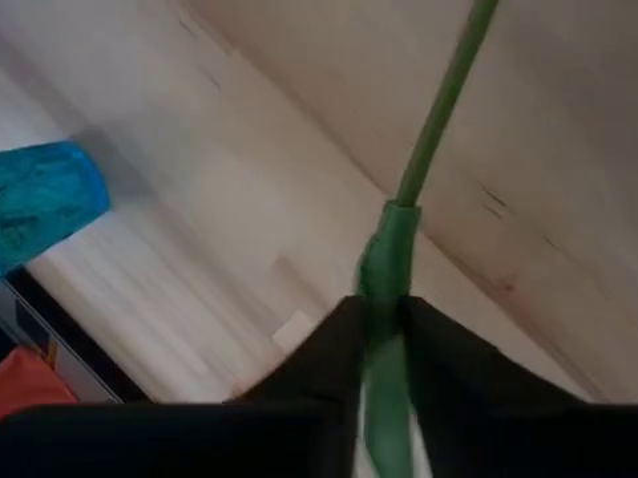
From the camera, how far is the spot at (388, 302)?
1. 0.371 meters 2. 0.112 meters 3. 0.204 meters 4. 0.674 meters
2. 0.112 meters
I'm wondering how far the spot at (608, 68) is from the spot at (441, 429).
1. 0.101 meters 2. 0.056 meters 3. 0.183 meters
1. 0.101 meters
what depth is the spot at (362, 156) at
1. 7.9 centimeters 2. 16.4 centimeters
2. 16.4 centimeters
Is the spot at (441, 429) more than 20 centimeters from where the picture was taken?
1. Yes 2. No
2. No
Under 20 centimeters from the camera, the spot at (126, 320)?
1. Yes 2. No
2. No
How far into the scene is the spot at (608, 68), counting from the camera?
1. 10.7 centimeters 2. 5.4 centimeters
1. 10.7 centimeters
